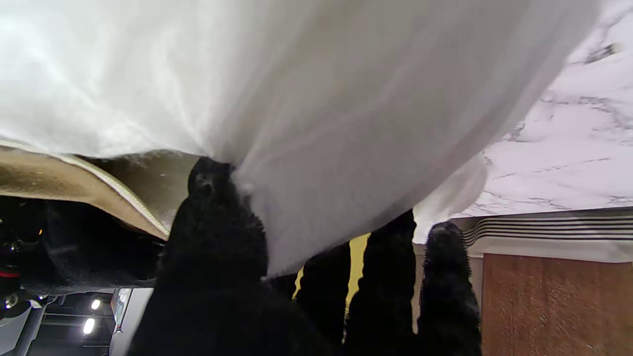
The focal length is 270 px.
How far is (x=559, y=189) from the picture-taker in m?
0.291

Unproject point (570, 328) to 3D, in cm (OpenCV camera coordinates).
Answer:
(32.0, 17.2, 32.5)

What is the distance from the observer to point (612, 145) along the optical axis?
0.676ft

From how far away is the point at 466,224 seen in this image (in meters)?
0.463

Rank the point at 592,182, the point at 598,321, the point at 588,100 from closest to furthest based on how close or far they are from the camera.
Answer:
the point at 588,100 → the point at 592,182 → the point at 598,321

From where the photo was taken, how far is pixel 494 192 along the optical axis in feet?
1.079

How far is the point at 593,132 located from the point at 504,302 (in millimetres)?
287

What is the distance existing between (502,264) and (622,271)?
0.124 metres

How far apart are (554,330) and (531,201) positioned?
0.165 meters

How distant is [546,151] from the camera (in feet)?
0.755

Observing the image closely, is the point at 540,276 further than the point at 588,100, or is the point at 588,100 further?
the point at 540,276

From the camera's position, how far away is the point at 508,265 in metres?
0.397

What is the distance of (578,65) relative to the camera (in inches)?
5.78

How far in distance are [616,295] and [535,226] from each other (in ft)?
0.372

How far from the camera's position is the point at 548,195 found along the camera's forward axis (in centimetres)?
30.8

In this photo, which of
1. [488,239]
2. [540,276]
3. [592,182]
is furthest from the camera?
[488,239]

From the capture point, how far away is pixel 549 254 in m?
0.367

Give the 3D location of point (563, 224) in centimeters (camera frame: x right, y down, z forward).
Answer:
(34.8, 4.9, 36.7)

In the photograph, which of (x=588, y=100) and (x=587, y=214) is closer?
(x=588, y=100)

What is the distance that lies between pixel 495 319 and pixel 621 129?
304 millimetres

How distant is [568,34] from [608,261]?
35.7cm

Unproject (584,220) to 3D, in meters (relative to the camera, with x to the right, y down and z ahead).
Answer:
(0.361, 0.042, 0.350)

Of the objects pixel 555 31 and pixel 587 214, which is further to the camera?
pixel 587 214
